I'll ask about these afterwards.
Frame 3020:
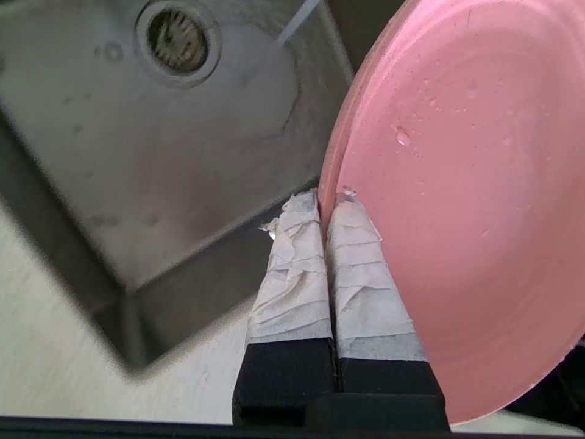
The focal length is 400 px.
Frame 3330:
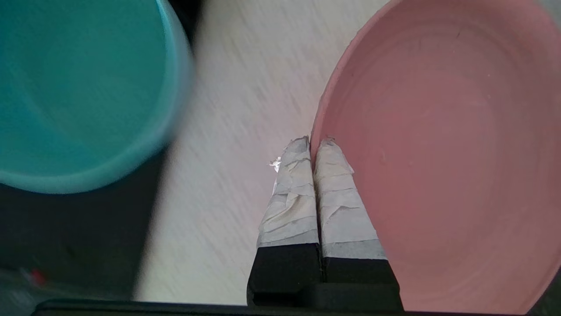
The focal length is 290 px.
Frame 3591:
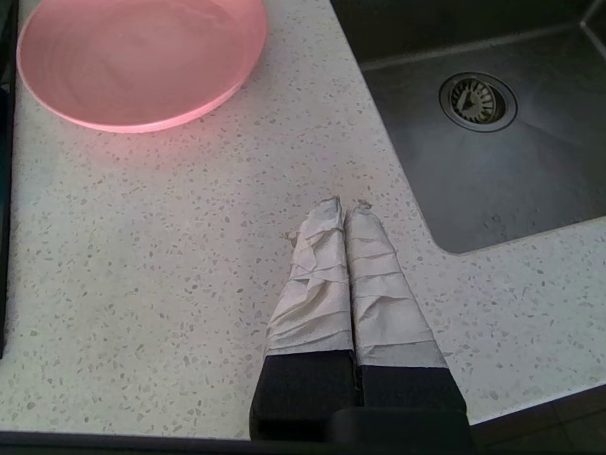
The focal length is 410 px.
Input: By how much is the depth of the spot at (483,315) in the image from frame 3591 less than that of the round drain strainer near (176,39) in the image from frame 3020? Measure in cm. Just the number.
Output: 28.8
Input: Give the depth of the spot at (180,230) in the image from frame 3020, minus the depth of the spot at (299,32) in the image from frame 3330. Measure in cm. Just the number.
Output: 39.0
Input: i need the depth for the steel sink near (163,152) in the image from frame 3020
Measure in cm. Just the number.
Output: 55.4
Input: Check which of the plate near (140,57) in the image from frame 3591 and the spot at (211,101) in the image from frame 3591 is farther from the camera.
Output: plate near (140,57) in the image from frame 3591
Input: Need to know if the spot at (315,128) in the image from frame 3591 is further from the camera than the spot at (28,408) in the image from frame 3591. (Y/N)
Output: Y
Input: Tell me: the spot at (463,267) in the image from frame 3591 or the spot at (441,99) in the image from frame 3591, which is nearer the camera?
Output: spot at (463,267) in the image from frame 3591
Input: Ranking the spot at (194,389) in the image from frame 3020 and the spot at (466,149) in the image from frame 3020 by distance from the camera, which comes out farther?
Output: spot at (194,389) in the image from frame 3020
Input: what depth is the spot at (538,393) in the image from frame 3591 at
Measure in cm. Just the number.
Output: 24.4
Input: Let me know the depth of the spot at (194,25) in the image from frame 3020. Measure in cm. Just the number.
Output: 56.0
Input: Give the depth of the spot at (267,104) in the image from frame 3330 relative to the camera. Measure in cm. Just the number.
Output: 18.7
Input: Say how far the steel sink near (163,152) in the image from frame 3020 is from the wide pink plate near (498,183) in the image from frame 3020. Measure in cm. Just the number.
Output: 46.4
